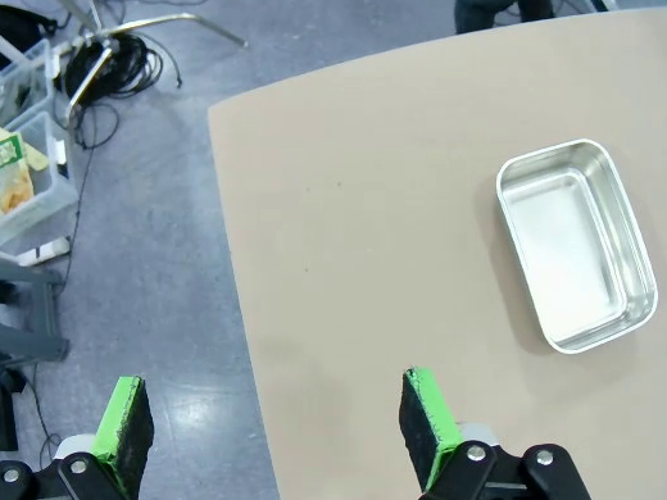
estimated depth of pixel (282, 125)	50.0 cm
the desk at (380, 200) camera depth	46.9 cm
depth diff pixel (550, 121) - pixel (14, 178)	-102.5 cm
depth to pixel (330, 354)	44.6 cm
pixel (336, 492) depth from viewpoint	41.8 cm
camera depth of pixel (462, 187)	46.0 cm
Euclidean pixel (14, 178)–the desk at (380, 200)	164.2 cm
